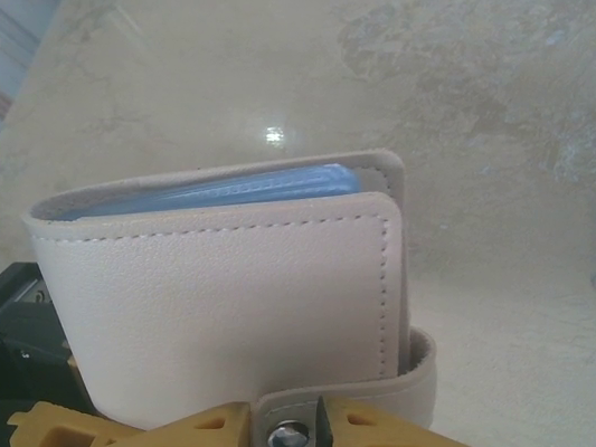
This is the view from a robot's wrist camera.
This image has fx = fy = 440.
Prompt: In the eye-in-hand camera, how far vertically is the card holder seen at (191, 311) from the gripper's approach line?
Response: up 2.6 cm

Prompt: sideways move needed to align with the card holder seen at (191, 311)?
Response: left 1.9 cm

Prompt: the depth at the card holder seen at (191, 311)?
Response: 8.5 cm

